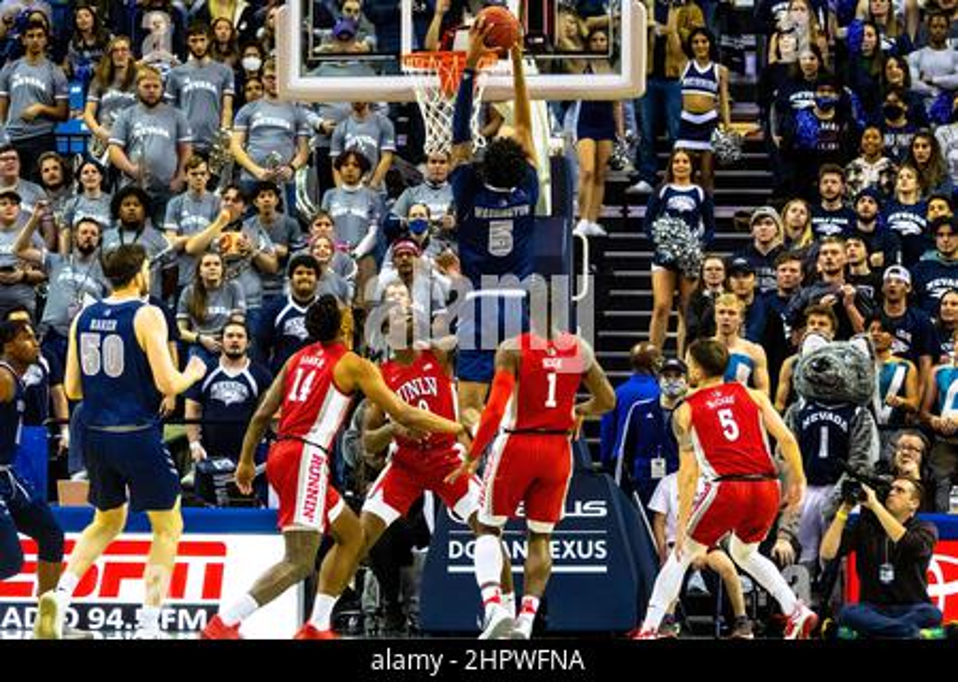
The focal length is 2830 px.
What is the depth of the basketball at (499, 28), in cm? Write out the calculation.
Endpoints: (499, 5), (499, 52)
Physical span ≈ 28.2 cm
Span in the image = 52 - 5 = 47 px
Distance = focal length · physical span / span in the image = 2830 · 28.2 / 47 = 1698.0 cm
